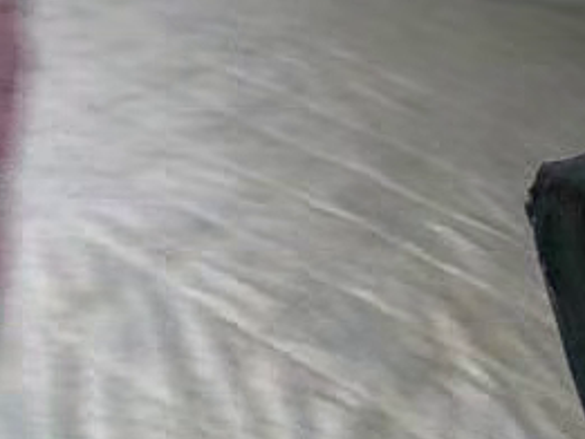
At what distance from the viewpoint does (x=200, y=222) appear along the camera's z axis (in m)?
0.715

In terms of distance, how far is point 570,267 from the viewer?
101mm

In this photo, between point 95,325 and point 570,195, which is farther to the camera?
point 95,325

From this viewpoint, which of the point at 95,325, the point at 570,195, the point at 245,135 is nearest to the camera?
the point at 570,195

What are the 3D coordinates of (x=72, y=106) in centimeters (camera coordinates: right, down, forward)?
(-20.3, -10.5, 82.4)

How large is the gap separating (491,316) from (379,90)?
42.1 centimetres

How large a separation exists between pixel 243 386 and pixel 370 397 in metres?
0.084

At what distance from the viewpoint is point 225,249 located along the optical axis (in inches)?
27.20

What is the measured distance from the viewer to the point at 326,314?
2.160ft

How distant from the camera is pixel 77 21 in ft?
3.299

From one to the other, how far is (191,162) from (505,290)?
10.90 inches

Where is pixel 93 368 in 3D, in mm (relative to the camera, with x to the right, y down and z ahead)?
(-118, 88, 539)

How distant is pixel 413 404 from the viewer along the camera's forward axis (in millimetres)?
603

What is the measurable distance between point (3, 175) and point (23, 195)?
2.8cm

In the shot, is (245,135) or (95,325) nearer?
(95,325)

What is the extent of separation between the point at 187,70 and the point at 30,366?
509 mm

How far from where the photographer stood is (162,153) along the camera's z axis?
795mm

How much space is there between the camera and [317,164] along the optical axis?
33.76 inches

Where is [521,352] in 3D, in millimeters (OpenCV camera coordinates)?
(160, 93, 689)

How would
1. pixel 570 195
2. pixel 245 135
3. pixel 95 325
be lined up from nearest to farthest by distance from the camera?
pixel 570 195, pixel 95 325, pixel 245 135

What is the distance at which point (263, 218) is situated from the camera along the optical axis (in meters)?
0.745

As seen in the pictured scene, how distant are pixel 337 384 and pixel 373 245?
0.187 metres
